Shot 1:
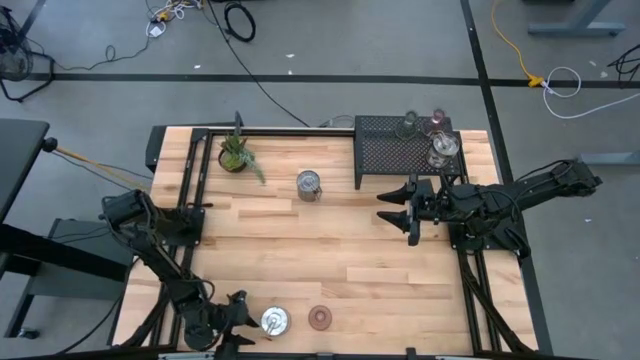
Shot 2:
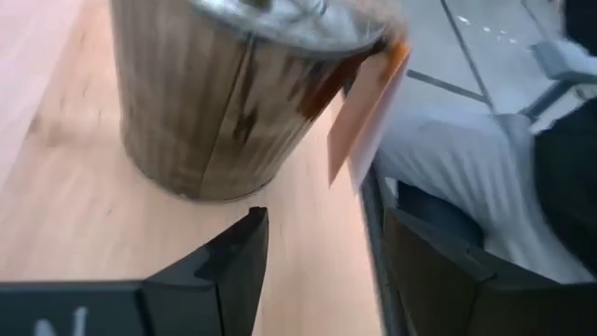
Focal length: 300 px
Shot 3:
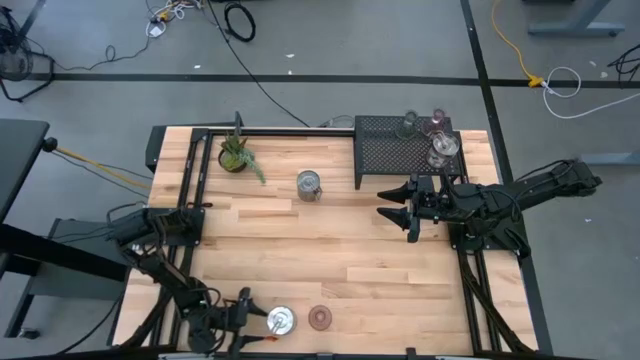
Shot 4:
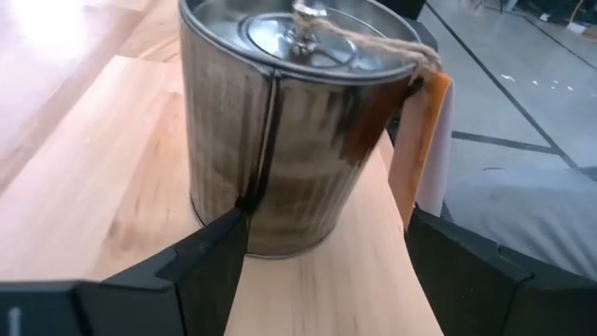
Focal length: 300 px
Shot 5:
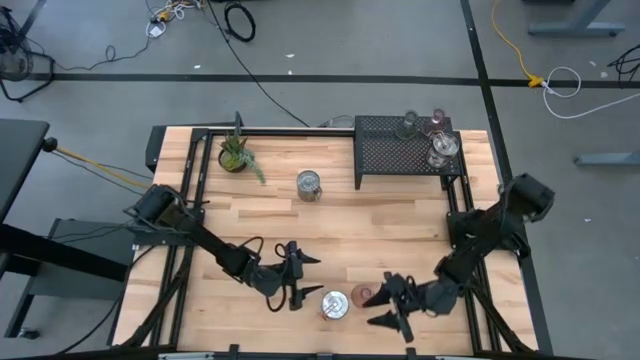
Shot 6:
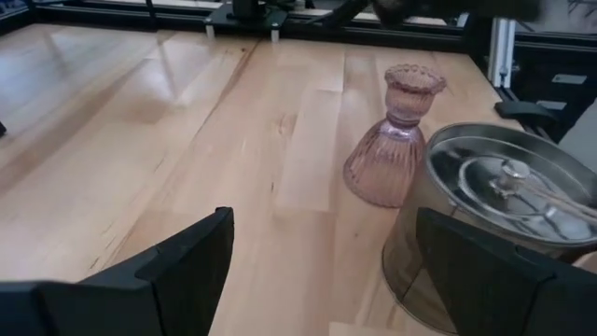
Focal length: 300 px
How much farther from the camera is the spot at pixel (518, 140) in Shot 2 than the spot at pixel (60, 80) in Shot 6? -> 17.0 cm
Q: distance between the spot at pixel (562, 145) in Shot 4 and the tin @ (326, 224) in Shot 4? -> approx. 250.3 cm
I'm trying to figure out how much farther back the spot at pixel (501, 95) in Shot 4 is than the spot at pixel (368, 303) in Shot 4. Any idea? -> approx. 214.2 cm
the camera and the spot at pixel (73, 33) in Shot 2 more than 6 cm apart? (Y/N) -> Y
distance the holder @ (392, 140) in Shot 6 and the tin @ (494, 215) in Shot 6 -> approx. 10.5 cm
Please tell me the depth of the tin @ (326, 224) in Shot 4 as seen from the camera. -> approx. 13.5 cm
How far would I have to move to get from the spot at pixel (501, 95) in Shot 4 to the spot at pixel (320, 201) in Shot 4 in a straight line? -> approx. 270.2 cm
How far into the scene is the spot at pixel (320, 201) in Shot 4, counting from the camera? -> approx. 11.4 cm
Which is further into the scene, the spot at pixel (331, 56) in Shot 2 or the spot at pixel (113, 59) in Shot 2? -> the spot at pixel (113, 59) in Shot 2
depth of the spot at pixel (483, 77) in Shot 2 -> approx. 218.4 cm
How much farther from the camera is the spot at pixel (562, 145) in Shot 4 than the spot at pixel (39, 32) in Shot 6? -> 147.8 cm
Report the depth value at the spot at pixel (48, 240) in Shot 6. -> approx. 19.9 cm
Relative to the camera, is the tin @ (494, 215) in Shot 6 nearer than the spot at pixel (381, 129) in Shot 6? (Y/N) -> Y
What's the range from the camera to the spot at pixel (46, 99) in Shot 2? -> approx. 12.4 cm
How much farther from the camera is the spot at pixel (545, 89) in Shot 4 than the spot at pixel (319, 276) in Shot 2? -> 238.6 cm
